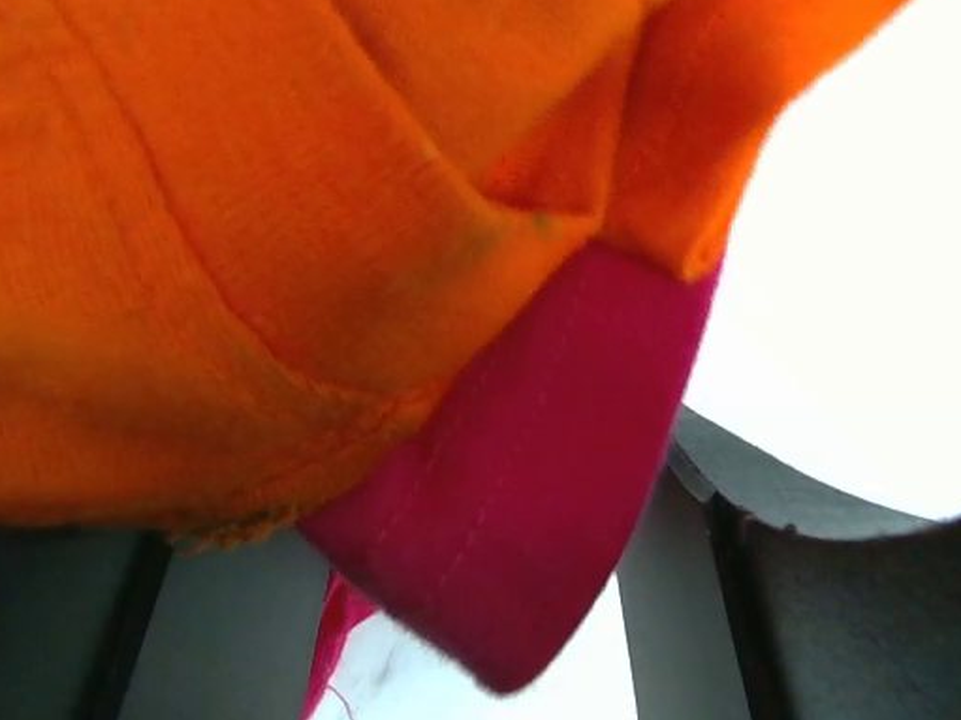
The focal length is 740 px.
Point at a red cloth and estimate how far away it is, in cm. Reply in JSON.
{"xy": [488, 532], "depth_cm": 7.0}
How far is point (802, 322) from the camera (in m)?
0.19
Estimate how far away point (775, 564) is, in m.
0.05
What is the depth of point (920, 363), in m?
0.21
